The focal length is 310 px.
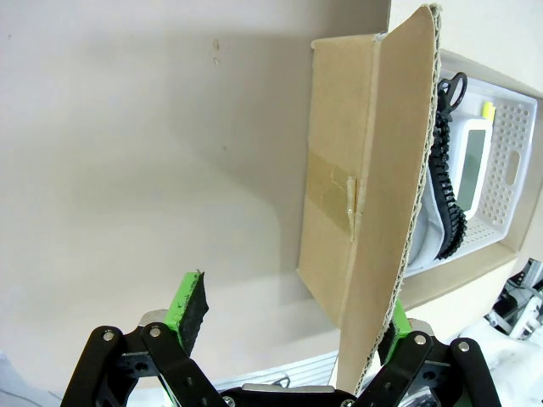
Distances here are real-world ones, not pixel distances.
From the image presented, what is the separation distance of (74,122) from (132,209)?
0.083m

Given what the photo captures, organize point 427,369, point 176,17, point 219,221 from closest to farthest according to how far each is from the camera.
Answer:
1. point 427,369
2. point 176,17
3. point 219,221

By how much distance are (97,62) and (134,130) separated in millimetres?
60

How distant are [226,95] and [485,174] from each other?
1.178ft

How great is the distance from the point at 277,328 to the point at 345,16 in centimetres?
32.8

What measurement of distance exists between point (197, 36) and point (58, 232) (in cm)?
18.8

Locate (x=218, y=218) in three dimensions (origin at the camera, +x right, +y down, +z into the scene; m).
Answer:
(-0.050, -0.001, 0.256)

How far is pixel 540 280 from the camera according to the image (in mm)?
1005

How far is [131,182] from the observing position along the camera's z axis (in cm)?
21.6

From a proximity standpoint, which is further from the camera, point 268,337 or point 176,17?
point 268,337

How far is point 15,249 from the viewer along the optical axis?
190mm

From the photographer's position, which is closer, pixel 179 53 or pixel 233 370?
pixel 179 53

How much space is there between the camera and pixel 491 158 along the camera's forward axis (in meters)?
0.345

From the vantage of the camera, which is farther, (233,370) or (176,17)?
(233,370)

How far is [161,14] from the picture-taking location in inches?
7.01

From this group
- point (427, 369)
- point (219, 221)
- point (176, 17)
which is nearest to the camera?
point (427, 369)

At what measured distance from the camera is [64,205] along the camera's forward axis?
7.85 inches

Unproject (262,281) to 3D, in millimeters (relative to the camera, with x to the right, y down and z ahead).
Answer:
(-15, 62, 298)

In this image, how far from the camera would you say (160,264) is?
24.9cm

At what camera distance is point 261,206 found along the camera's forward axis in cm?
26.8

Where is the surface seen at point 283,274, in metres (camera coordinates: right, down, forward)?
(0.006, 0.055, 0.305)

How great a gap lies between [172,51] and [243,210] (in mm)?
143

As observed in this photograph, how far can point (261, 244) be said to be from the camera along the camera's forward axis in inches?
11.11
